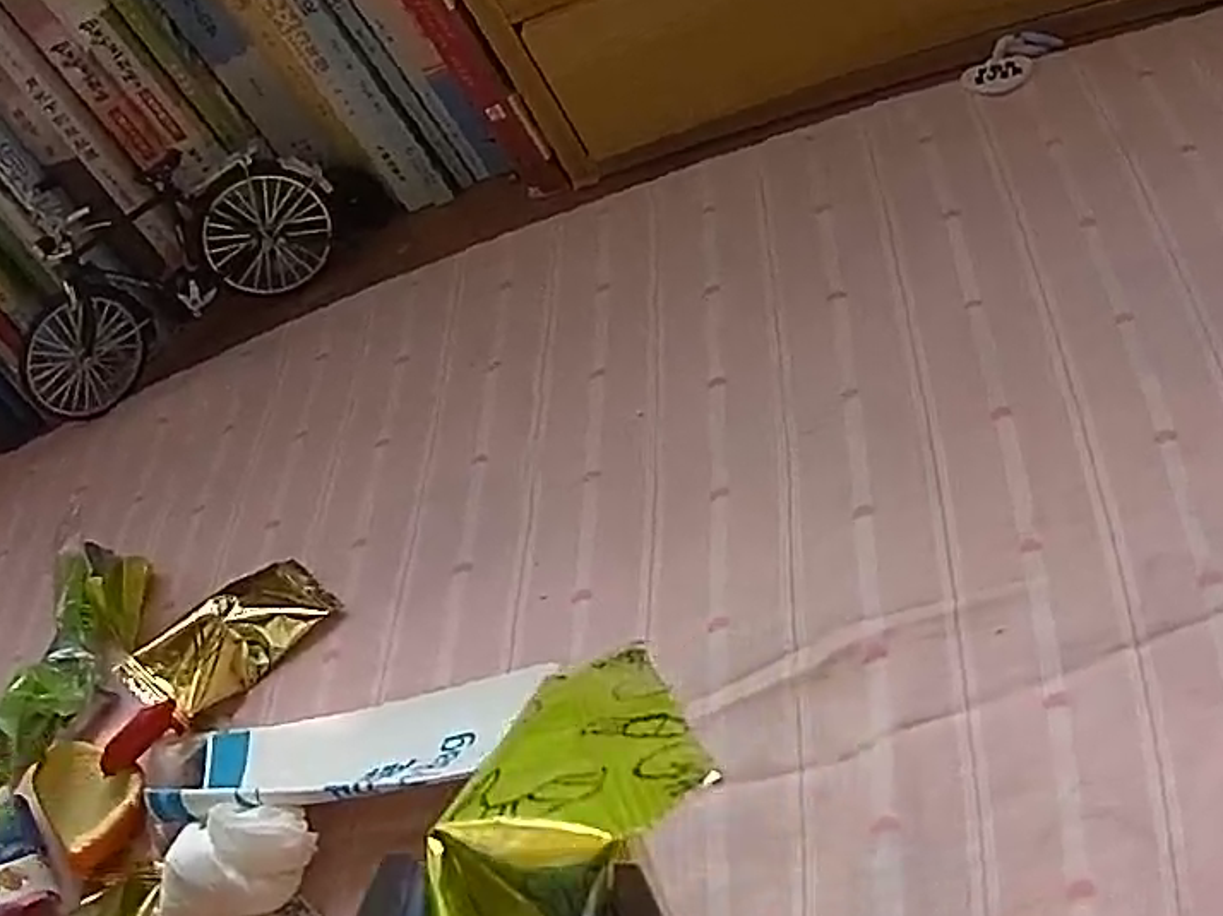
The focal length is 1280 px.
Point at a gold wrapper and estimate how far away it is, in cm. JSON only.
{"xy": [211, 654], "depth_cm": 41.7}
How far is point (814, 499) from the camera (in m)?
0.359
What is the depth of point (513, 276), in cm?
50.9
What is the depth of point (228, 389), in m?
0.565
